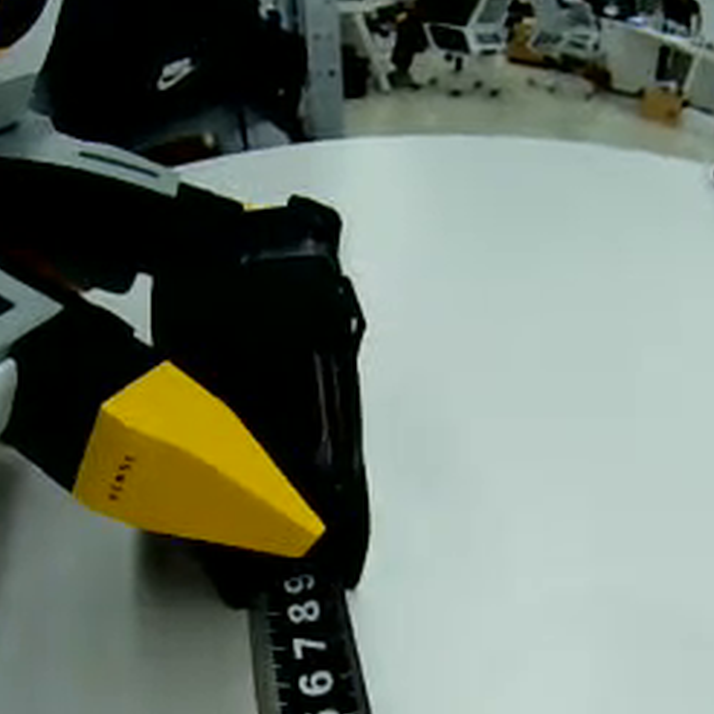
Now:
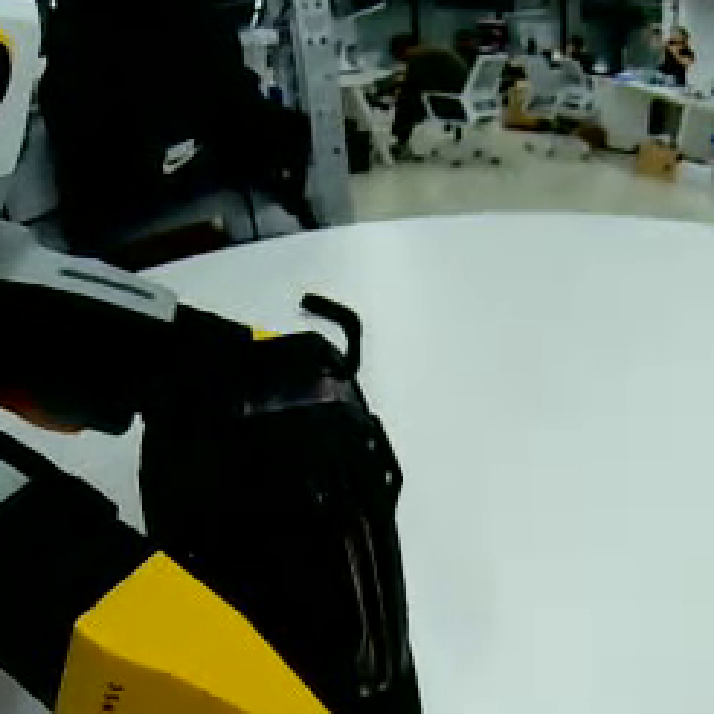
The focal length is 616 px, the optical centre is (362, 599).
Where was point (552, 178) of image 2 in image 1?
[552, 114]
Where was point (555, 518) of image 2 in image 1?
[510, 388]
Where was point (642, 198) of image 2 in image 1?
[640, 139]
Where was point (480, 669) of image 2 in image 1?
[434, 504]
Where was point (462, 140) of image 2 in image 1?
[463, 71]
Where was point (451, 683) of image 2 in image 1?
[407, 514]
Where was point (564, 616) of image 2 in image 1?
[512, 467]
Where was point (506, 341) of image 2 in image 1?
[479, 244]
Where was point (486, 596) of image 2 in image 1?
[443, 447]
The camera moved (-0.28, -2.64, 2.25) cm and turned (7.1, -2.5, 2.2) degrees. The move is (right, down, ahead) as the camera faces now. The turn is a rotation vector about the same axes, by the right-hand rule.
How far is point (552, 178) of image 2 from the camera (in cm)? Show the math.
In image 1: (552, 114)
Lens distortion: too large to triangulate
Depth ~ 271.9 cm
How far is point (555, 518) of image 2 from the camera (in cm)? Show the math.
In image 1: (510, 388)
Lens distortion: too large to triangulate
Depth ~ 20.0 cm
